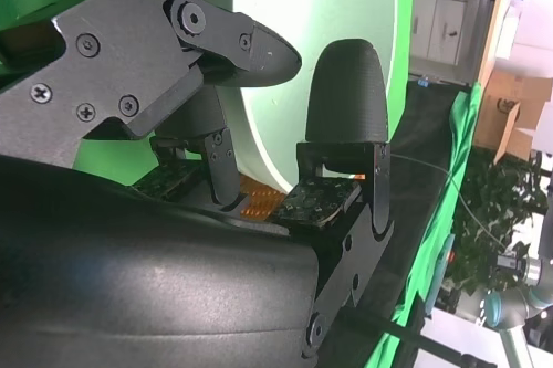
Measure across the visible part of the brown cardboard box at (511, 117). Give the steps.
Real size ≈ 44.7 cm
Edges: (501, 157), (522, 76)
Size in pixels = √((522 - 501)² + (157 - 76)²) = 84 px
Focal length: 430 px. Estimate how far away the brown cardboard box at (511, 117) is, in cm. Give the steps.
Distance = focal length × real size / size in pixels = 430 × 44.7 / 84 = 228.8 cm
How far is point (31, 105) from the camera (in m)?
0.078
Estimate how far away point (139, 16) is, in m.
0.097
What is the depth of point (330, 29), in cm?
37.7
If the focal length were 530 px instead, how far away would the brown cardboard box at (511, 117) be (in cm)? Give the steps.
Distance = focal length × real size / size in pixels = 530 × 44.7 / 84 = 282.0 cm
